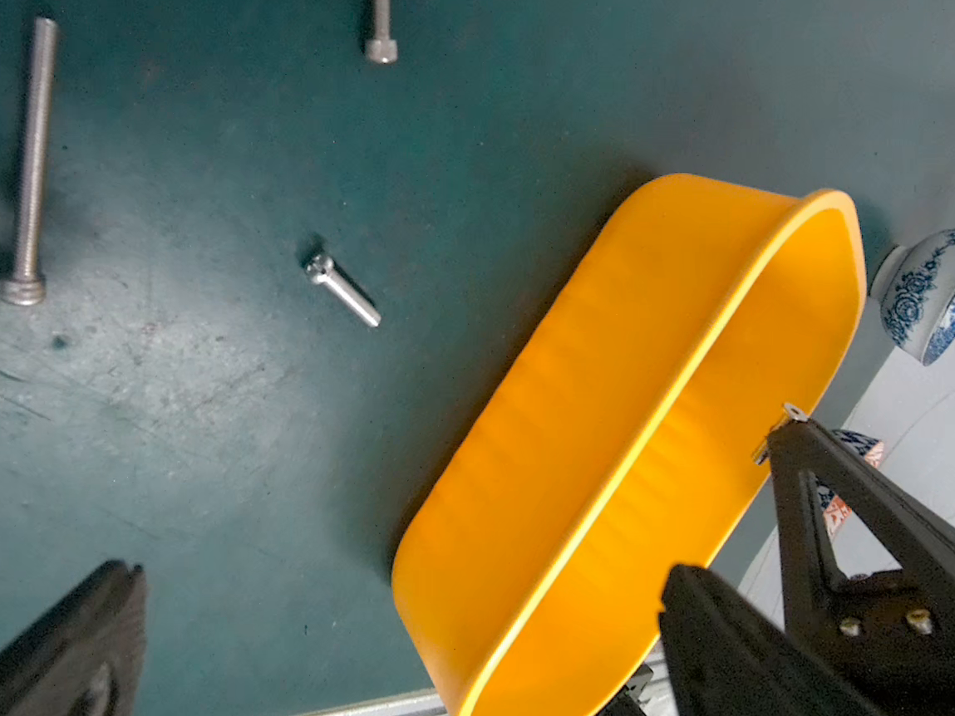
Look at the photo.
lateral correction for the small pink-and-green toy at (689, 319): Not in this picture
can see the storage box: YES
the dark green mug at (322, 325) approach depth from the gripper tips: Not in view
